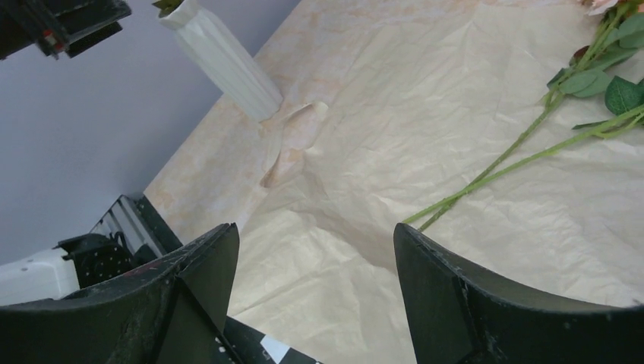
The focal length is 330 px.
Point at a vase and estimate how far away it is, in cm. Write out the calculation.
Position in the image: (209, 43)
Edges: (207, 74), (241, 45)
Apparent size = sqrt((241 - 207)**2 + (74 - 45)**2) = 45 px
True size ~ 7.4 cm
Depth = focal length * true size / apparent size = 330 * 7.4 / 45 = 54.3 cm
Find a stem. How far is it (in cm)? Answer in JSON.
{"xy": [620, 119], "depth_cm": 32.9}
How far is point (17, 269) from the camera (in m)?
0.405
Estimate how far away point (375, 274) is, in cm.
34.7
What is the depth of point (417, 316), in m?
0.113
